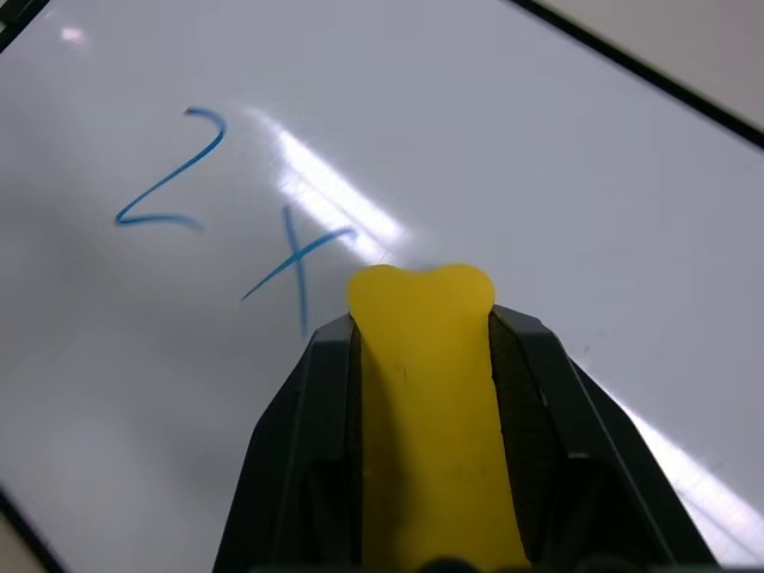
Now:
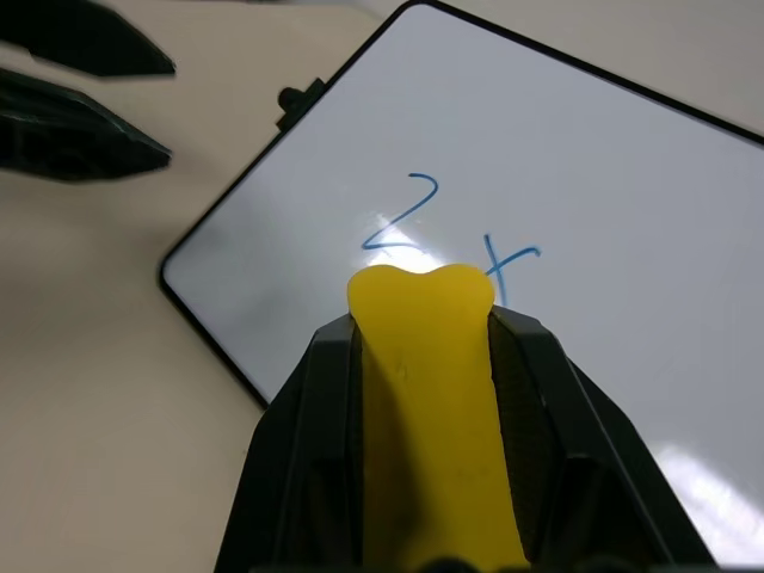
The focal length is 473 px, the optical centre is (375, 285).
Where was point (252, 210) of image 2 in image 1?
out of view
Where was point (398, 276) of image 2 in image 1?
moved
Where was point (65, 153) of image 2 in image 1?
out of view
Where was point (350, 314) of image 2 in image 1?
on the gripper
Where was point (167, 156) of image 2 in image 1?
out of view
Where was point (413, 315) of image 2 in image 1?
moved
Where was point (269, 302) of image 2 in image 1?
out of view
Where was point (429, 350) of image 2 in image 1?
moved
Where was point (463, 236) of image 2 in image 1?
[256, 209]
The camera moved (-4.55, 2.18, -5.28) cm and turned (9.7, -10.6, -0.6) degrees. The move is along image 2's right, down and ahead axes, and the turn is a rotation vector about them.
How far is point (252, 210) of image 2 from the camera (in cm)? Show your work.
Same point in image 1: out of view, so can't triangulate
Depth ≈ 23.1 cm
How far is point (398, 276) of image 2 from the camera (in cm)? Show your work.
Same point in image 1: it moved, so can't triangulate
Depth ≈ 9.9 cm
